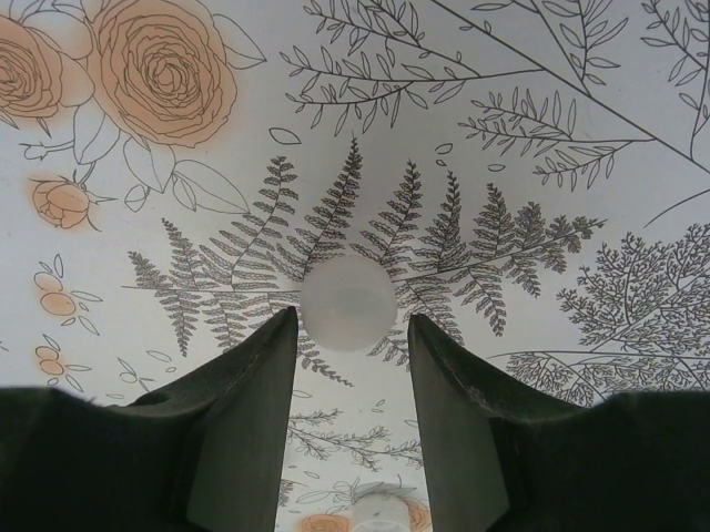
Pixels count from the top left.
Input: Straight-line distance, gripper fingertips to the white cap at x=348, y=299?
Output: 0.7 cm
